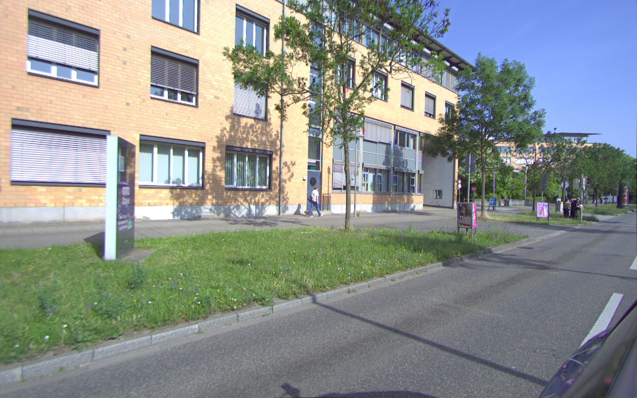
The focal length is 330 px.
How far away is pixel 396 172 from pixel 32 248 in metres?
23.1

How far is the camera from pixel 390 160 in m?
25.1

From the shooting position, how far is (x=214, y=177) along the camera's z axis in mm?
15351

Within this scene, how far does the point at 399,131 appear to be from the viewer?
29741 mm

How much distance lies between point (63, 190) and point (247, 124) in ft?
26.5

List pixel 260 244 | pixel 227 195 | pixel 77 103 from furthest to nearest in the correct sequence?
pixel 227 195, pixel 77 103, pixel 260 244

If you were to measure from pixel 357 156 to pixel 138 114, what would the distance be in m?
13.7

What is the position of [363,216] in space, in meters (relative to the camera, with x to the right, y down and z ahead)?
(2.79, 1.15, 18.66)

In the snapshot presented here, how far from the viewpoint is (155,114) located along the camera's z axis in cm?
1353

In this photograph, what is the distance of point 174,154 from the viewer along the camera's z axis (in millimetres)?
14711

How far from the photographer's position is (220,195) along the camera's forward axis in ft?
51.1

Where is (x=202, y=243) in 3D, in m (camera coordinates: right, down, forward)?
(-2.83, 1.17, 8.32)

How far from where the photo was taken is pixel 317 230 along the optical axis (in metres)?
11.3

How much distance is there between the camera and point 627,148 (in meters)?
51.8

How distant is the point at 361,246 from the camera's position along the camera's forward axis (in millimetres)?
8567

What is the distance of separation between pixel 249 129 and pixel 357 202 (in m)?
9.18

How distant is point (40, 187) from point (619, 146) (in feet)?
229

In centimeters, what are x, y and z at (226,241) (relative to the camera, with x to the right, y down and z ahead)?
(-231, 117, 870)

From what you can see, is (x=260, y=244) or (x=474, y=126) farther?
(x=474, y=126)

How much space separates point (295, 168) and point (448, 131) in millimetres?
10301

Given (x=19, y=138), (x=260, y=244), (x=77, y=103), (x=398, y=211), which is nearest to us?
(x=260, y=244)

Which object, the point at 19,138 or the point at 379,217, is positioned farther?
the point at 379,217

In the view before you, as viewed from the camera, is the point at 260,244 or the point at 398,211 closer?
the point at 260,244
